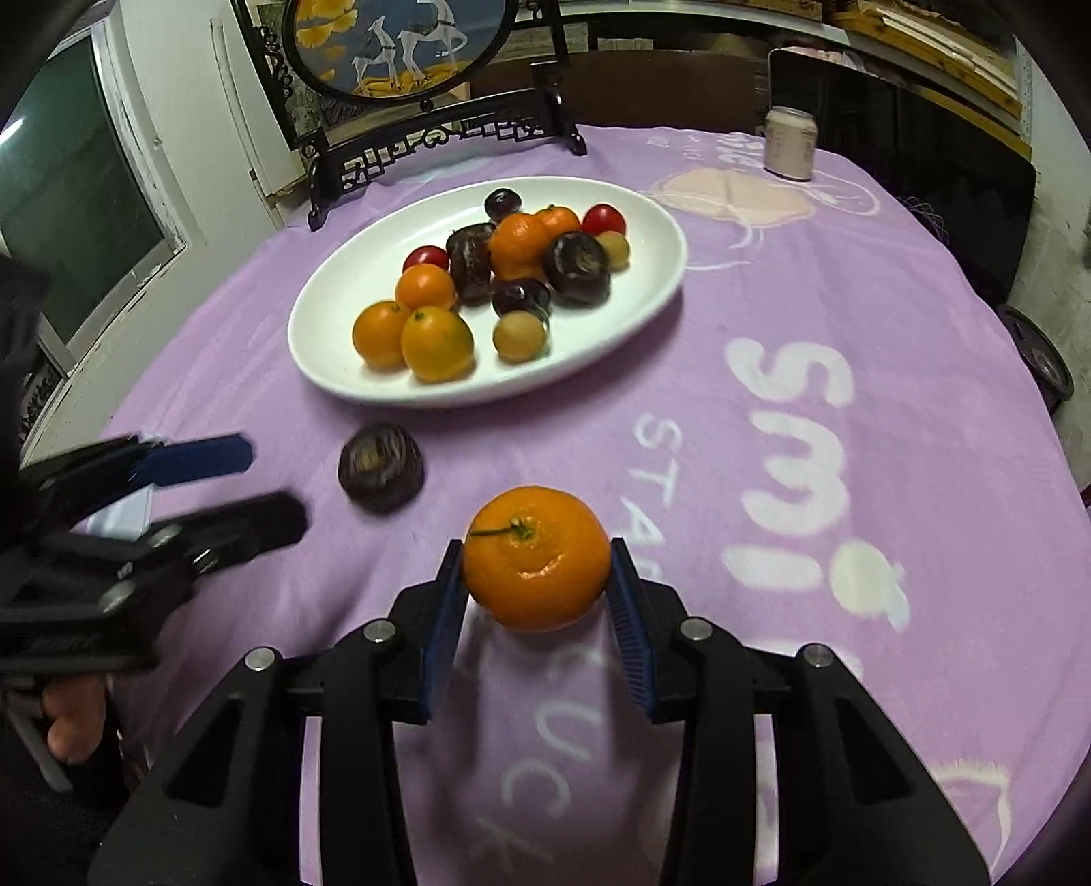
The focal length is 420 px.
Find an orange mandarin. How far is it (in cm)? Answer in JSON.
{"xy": [538, 558], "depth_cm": 9.7}
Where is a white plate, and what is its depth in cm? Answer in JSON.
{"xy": [320, 319], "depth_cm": 24.5}
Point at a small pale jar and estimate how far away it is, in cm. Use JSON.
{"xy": [789, 142], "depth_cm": 32.1}
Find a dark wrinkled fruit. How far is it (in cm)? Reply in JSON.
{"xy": [381, 465], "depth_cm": 16.7}
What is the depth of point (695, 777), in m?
0.04
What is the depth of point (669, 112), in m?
0.83
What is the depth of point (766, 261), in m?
0.25
